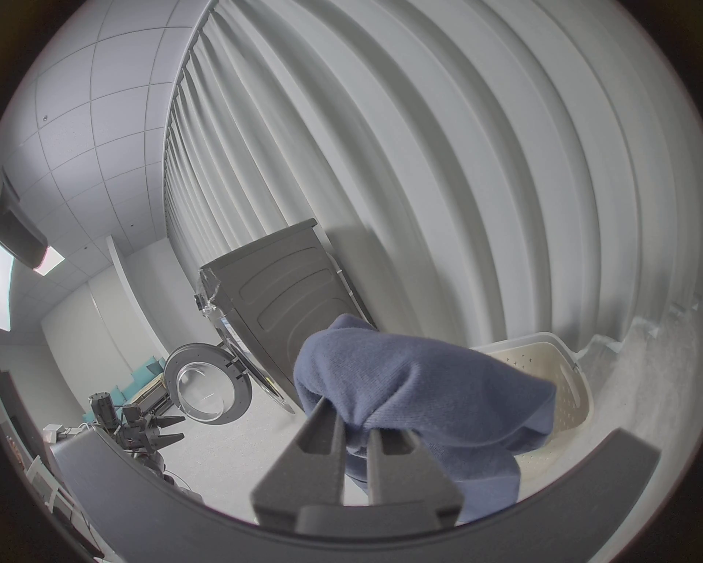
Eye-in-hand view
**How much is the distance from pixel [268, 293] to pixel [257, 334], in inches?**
Approximately 4.4 inches

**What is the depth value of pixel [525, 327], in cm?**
Approximately 51.5 centimetres

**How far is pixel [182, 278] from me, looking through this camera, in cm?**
Approximately 325.8 centimetres

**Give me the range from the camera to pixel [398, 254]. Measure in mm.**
Approximately 656 millimetres

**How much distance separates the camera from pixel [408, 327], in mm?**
Approximately 868 millimetres

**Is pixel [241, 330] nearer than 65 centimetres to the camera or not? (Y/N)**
Y

